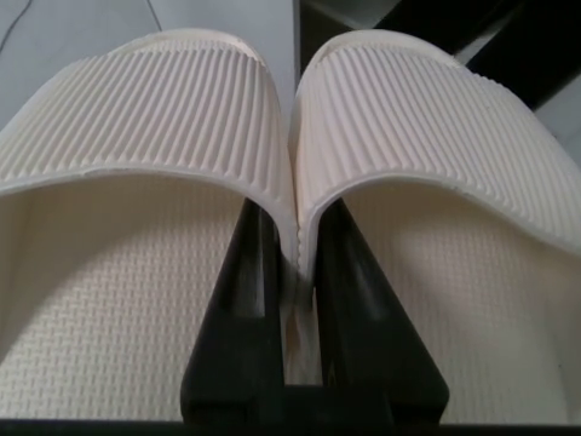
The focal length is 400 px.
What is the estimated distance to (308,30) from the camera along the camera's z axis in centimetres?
50.1

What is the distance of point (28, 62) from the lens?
1001 millimetres

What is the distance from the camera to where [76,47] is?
1000 millimetres

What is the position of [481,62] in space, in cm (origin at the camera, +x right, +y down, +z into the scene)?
(20.3, -16.7, 43.9)

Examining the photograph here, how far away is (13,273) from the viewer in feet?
0.419

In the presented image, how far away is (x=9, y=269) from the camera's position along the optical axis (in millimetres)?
127

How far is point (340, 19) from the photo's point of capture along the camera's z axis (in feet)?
1.549

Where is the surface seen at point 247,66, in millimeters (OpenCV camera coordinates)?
(-17, -58, 152)

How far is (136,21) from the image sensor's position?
1.009 meters

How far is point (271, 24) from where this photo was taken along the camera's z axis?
0.446 metres

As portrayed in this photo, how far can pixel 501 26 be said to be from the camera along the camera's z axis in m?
0.447
